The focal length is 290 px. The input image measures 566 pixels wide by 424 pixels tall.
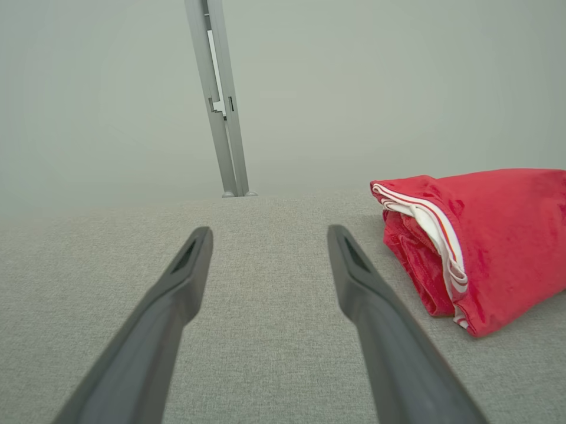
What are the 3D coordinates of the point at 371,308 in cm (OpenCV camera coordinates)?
(2.3, 2.5, 7.8)

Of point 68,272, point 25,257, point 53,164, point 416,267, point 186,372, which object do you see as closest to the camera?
point 186,372

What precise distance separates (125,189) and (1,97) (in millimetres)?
412

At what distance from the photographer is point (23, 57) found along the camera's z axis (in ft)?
2.200

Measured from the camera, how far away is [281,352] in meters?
0.247

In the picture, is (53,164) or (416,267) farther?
(53,164)

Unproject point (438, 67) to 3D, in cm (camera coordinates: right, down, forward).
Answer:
(34.7, -32.3, 66.7)

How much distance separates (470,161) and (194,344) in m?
0.797

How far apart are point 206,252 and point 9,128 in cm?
104.7

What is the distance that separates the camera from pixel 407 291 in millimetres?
295

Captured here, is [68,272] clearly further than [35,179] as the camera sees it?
No

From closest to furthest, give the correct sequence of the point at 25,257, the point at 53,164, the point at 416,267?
the point at 416,267, the point at 25,257, the point at 53,164

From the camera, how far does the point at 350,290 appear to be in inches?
3.40

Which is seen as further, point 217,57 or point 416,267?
point 217,57

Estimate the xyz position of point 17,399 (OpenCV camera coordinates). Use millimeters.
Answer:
(-226, 161, 221)

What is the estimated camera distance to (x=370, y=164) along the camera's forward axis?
2.570ft

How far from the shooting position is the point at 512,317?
244 mm

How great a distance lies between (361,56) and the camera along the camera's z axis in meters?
0.658

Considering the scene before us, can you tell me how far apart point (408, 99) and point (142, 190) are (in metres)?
0.760

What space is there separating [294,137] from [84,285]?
1.888 ft

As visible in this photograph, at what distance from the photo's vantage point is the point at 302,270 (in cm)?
32.9

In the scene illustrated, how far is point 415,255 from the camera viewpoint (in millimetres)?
298
